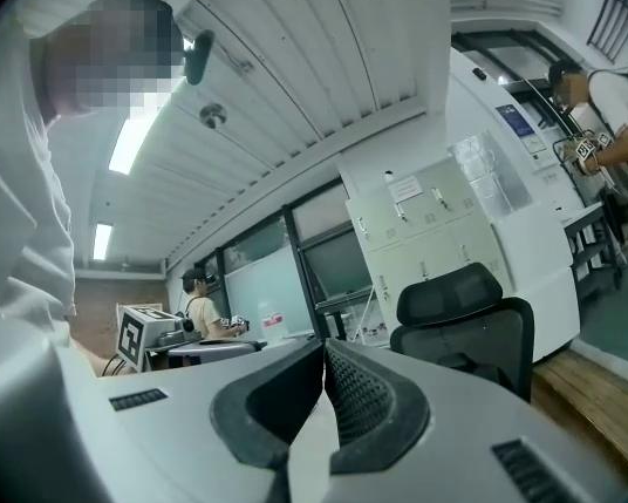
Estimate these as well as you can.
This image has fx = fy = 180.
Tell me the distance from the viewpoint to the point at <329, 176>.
2.15 m, roughly.
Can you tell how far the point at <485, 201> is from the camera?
The camera is 0.90 m from the point at <485, 201>.
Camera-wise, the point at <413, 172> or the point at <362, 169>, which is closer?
The point at <413, 172> is nearer.
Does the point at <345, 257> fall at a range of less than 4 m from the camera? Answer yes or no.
Yes.
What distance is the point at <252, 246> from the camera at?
It's roughly 2.80 m from the lens.
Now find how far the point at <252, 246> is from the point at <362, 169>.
About 2.00 m.
